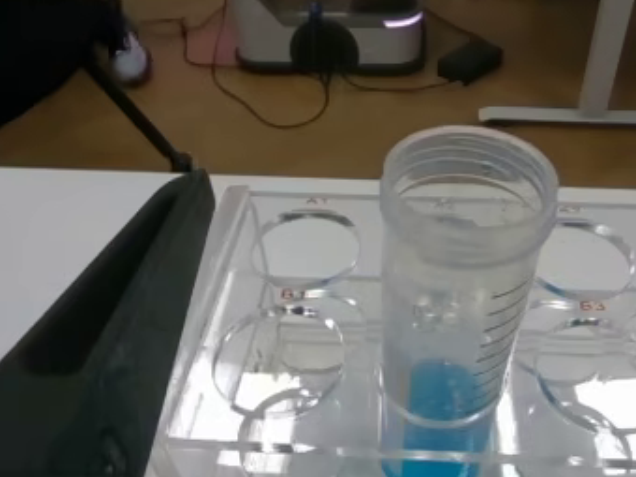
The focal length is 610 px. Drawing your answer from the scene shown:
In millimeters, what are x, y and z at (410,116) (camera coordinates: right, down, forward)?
(254, -331, 1623)

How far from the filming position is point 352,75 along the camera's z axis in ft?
5.937

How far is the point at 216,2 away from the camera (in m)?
2.288

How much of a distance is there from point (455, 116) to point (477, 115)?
0.063 m

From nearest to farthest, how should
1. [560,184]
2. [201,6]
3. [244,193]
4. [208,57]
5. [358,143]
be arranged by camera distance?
[244,193], [560,184], [358,143], [208,57], [201,6]

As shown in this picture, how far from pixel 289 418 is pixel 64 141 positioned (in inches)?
64.01

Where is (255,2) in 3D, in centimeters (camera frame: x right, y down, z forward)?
(-17.4, -66.8, 172.4)

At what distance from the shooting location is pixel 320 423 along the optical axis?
196 mm

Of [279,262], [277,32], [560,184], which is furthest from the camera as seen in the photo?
[277,32]

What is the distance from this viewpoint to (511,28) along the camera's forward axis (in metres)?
1.986

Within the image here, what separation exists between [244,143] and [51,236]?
1.326 metres

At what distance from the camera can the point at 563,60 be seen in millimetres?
1806

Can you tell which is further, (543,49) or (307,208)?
(543,49)

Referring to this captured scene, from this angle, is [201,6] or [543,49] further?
[201,6]

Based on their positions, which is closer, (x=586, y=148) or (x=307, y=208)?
(x=307, y=208)

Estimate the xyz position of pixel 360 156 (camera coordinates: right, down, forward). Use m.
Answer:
(0.108, -0.206, 1.507)

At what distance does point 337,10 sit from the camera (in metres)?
1.721

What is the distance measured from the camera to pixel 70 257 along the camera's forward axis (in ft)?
0.914

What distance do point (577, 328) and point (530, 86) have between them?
1.659m

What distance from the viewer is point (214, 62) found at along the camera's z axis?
1.937 metres

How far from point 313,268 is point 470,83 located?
63.76 inches

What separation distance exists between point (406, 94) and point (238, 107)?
476 mm

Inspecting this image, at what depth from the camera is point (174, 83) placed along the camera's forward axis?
184.9 centimetres
